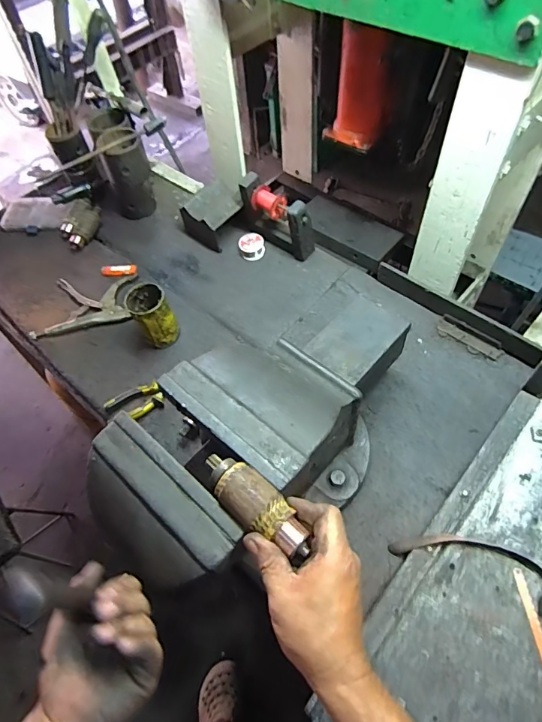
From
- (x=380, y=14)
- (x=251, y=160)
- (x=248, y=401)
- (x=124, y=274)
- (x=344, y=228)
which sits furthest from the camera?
(x=251, y=160)

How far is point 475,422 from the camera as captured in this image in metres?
0.75

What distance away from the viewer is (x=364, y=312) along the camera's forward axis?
697 mm

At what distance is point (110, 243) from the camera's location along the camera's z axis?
3.504 ft

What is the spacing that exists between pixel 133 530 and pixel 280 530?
6.23 inches

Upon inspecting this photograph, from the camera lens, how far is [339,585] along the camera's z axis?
1.181 feet

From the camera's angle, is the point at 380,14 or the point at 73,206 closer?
the point at 380,14

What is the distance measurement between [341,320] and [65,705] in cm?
56.5

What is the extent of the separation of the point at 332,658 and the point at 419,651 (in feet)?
0.94

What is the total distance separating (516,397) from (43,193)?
49.12 inches

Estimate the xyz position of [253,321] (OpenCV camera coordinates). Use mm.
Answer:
(-37, -82, 907)

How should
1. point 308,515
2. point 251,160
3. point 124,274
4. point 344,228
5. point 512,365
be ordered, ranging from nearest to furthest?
point 308,515
point 512,365
point 124,274
point 344,228
point 251,160

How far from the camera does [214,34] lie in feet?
3.10

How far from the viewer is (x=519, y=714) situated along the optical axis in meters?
0.51

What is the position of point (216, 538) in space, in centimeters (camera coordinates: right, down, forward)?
(-5.2, 16.9, 41.7)

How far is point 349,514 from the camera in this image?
2.235 ft

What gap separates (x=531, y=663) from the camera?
0.54 m

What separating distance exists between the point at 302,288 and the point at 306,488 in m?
0.45

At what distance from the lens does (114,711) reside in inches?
14.95

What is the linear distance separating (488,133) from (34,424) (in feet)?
5.66

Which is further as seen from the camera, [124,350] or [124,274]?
[124,274]

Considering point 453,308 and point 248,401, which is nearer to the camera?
point 248,401

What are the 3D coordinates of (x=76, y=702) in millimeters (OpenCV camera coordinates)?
(-168, 295, 377)
